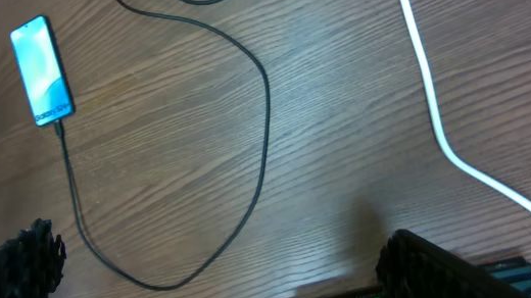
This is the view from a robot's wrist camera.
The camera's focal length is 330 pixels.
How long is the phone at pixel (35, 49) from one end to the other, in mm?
Looks like 157 millimeters.
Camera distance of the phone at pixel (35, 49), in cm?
Close to 50.1 centimeters.
